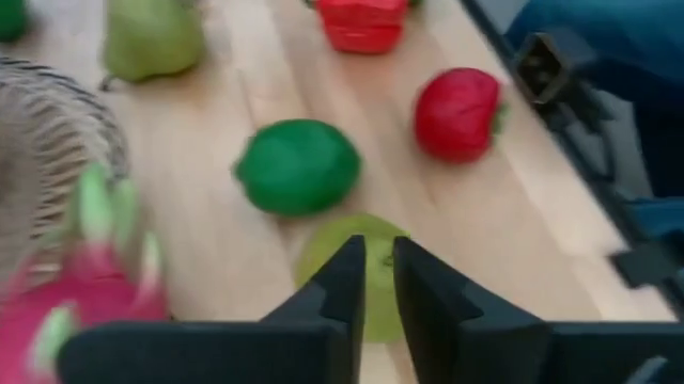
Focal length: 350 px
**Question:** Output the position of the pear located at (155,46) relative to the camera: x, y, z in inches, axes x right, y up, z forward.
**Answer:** (-6.2, 4.9, 11.2)

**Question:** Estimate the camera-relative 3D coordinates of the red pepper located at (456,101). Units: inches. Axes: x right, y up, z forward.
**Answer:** (2.9, 2.5, 9.0)

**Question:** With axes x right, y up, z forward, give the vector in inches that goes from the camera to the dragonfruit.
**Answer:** (-5.0, -2.0, 6.8)

